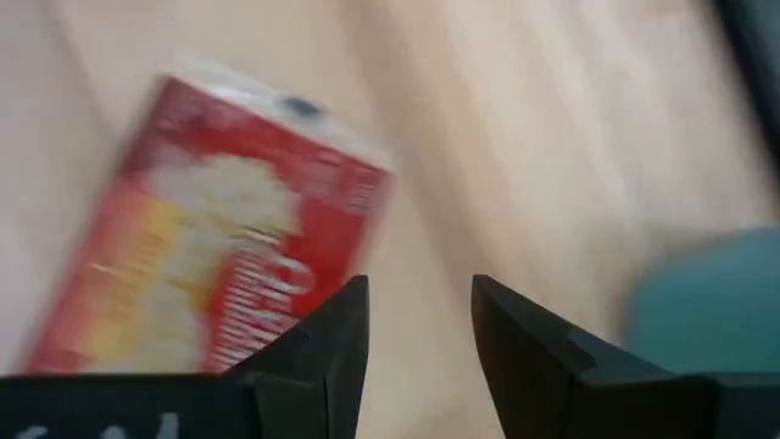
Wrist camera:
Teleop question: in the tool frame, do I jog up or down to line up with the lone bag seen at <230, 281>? Go down.
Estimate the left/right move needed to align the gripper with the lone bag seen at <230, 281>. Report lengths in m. Approximately 0.074 m to the left.
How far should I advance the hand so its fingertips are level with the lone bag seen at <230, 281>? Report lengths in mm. Around 47 mm forward.
